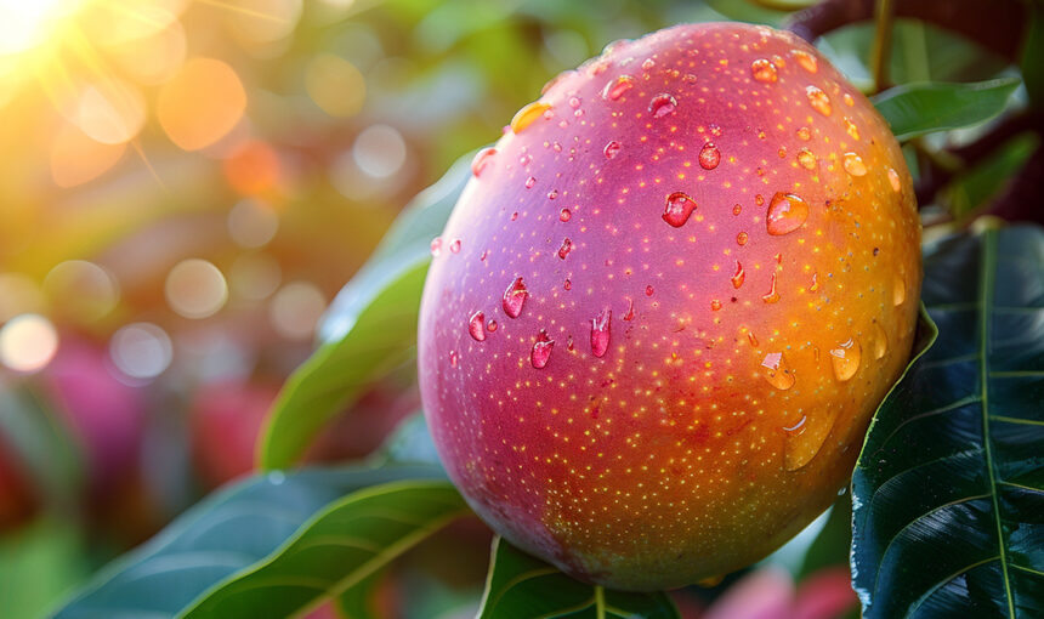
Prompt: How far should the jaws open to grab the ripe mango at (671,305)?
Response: It measures about 8.2 cm.

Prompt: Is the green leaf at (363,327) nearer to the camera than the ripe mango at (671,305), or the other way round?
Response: The ripe mango is nearer.

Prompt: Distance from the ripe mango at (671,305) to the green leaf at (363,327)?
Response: About 10.4 cm.

